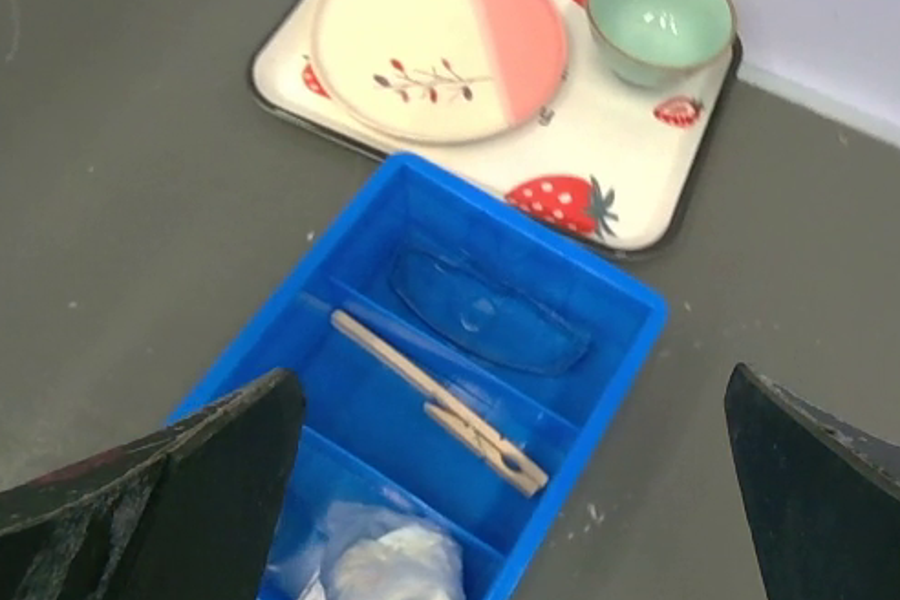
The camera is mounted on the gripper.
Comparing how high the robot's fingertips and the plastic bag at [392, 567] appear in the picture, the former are higher.
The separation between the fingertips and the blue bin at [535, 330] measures 13.9 inches.
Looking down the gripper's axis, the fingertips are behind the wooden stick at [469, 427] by 5.6 inches.
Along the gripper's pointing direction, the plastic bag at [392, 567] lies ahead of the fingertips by 2.2 inches.
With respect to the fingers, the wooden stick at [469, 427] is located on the left.
